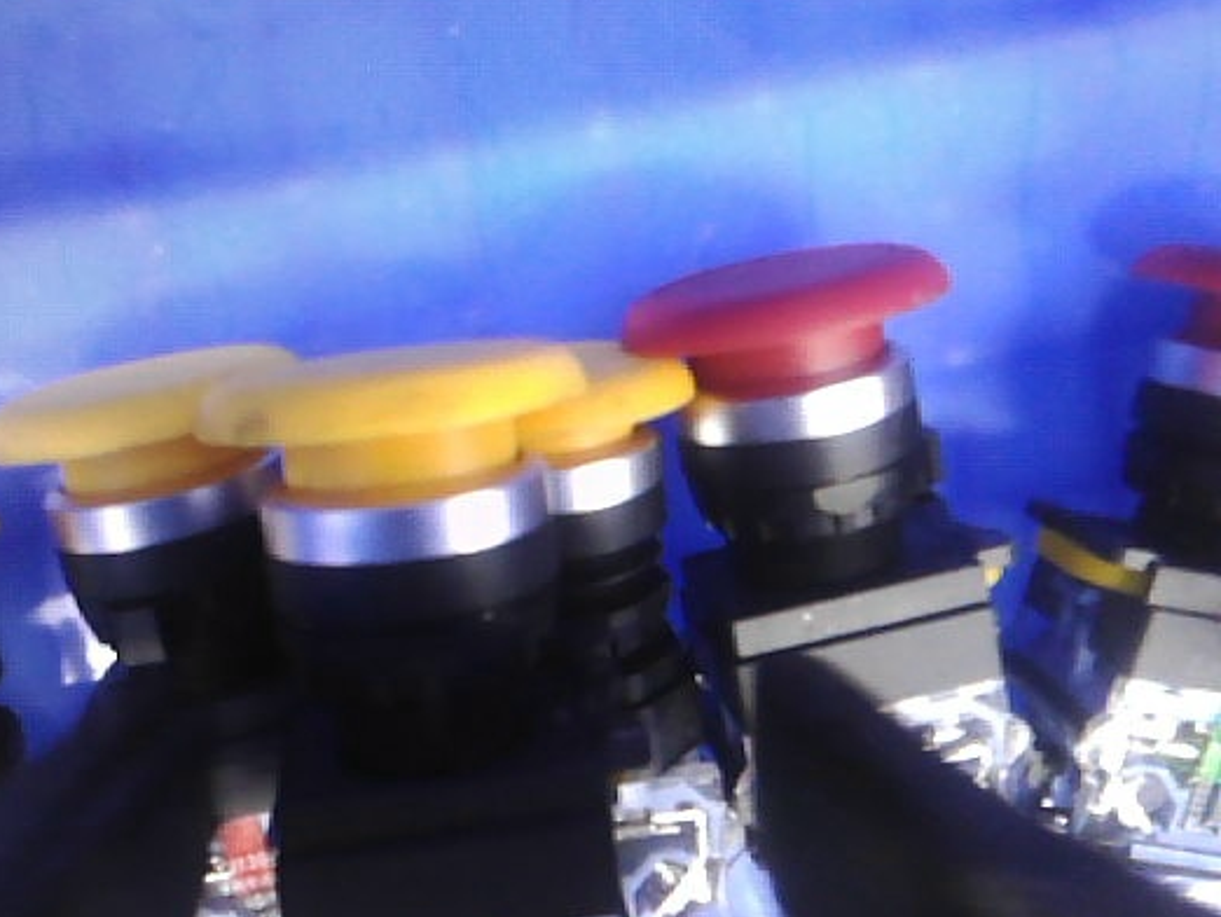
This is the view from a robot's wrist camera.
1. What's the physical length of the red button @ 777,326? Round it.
~3 centimeters
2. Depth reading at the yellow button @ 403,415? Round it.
~10 centimeters
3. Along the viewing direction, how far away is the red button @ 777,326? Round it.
~13 centimeters
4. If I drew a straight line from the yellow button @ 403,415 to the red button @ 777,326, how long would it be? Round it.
~5 centimeters
